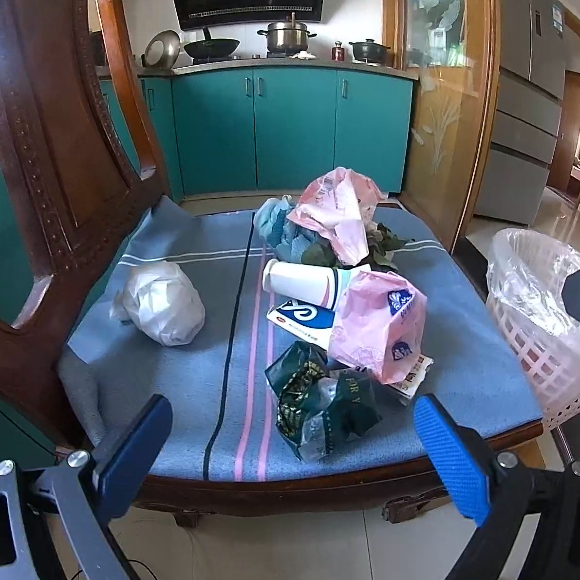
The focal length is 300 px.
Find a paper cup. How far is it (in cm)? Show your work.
Position in the image: (299, 283)
Edge pixels: (314, 305), (316, 265)
Size in pixels = √((316 − 314)² + (305 − 265)²) = 40 px
True size ≈ 3.2 cm
Depth = focal length × true size / size in pixels = 300 × 3.2 / 40 = 24.0 cm
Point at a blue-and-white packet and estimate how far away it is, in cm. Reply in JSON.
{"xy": [304, 317], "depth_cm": 24.9}
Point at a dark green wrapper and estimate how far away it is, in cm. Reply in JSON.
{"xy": [324, 404], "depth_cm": 15.3}
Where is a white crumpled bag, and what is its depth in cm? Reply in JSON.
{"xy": [163, 302], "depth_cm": 21.9}
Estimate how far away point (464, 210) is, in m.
1.03
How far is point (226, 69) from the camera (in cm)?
108.1
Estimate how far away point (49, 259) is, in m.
0.17
